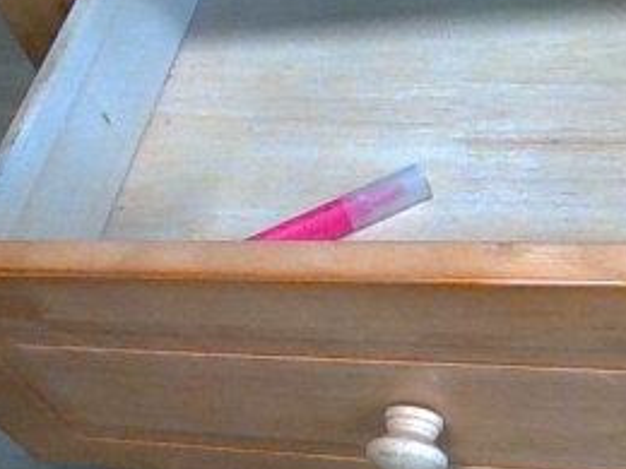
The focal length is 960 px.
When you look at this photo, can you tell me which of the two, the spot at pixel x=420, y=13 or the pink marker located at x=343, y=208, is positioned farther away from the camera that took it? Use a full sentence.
From the camera's viewpoint, the farther of the spot at pixel x=420, y=13 and the pink marker located at x=343, y=208 is the spot at pixel x=420, y=13.
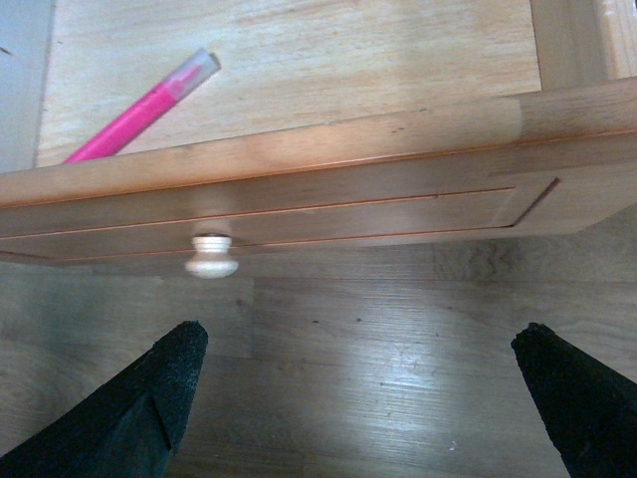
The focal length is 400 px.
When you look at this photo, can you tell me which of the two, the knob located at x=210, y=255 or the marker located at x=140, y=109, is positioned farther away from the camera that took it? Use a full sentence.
From the camera's viewpoint, the farther of the knob located at x=210, y=255 and the marker located at x=140, y=109 is the marker.
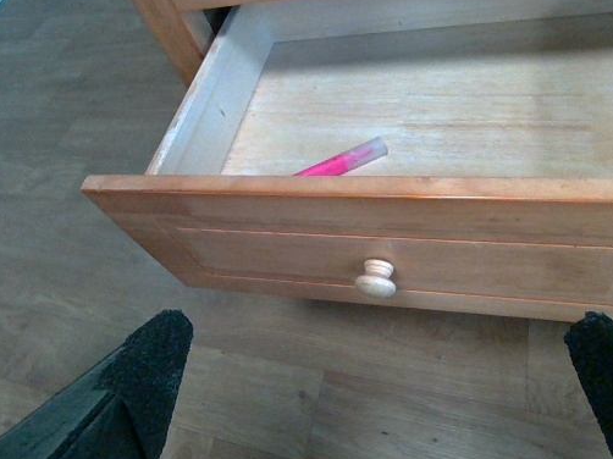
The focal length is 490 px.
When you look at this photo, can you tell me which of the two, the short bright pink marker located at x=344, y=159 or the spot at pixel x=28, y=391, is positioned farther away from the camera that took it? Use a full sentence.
From the camera's viewpoint, the farther of the short bright pink marker located at x=344, y=159 and the spot at pixel x=28, y=391 is the spot at pixel x=28, y=391.
